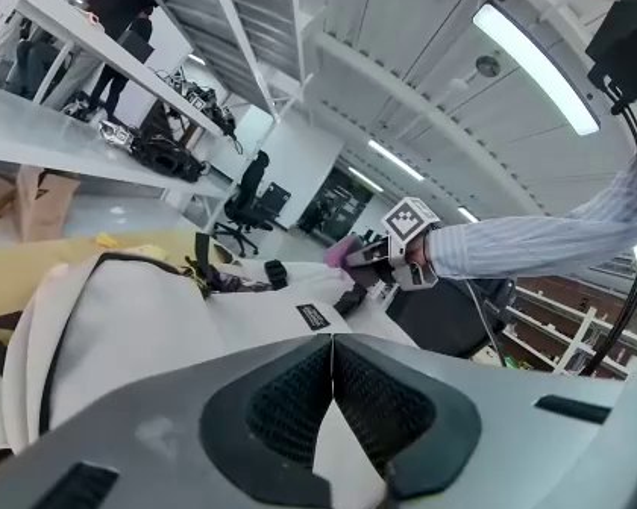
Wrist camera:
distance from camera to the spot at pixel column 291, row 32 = 112 centimetres
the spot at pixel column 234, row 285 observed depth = 35 centimetres
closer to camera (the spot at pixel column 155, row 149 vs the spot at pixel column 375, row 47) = The spot at pixel column 155, row 149
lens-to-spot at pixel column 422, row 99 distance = 232 centimetres
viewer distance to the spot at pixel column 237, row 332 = 23 centimetres
